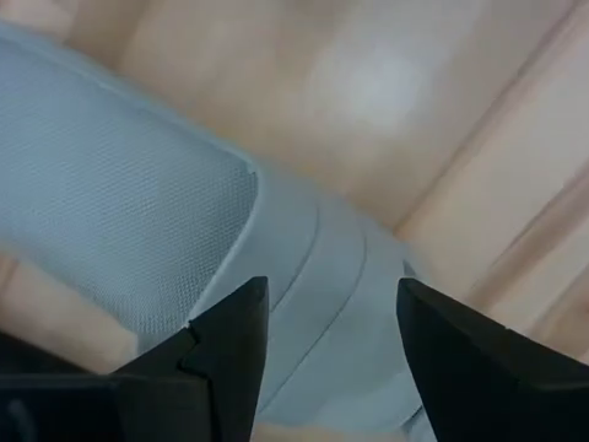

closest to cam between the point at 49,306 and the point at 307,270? The point at 307,270
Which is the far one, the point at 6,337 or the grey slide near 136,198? The point at 6,337
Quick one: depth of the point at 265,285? About 10.0 centimetres
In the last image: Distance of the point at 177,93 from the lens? About 16.9 centimetres
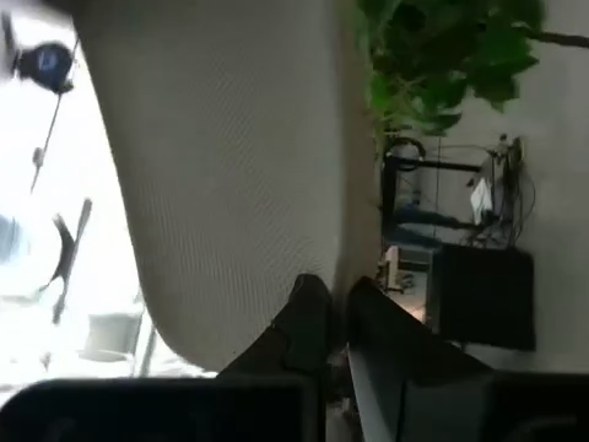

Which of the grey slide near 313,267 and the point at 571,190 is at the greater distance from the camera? The point at 571,190
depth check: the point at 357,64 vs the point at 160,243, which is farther The point at 160,243
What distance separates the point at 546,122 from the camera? About 244.0 centimetres
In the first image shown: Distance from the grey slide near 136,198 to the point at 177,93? About 4.8 centimetres
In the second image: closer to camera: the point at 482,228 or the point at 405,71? The point at 405,71
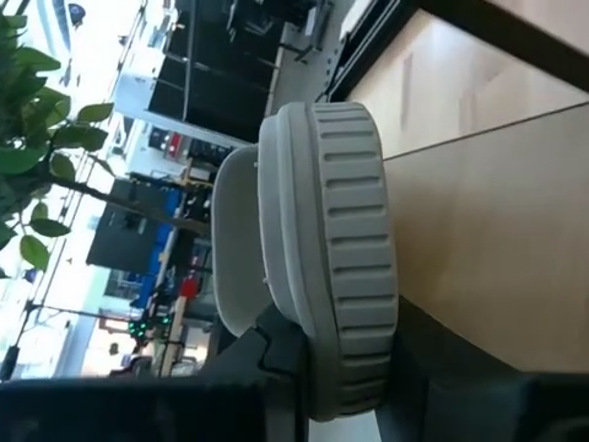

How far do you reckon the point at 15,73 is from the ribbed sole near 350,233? About 29.3 centimetres
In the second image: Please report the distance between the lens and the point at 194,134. About 14.7 centimetres
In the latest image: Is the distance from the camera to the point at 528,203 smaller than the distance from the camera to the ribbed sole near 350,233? Nope
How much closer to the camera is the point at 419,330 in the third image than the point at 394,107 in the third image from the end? 10.4 centimetres
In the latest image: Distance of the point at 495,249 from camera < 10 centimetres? Nope
